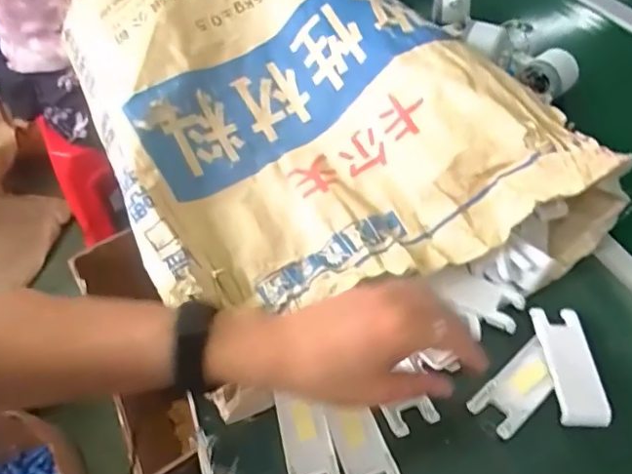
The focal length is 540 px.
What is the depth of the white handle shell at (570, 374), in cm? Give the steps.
Edges: (562, 309), (596, 427)
Actual size ~ 10.2 cm
Apparent size = sqrt((596 - 562)**2 + (427 - 309)**2) = 123 px
Depth = focal length * actual size / apparent size = 540 * 10.2 / 123 = 44.8 cm
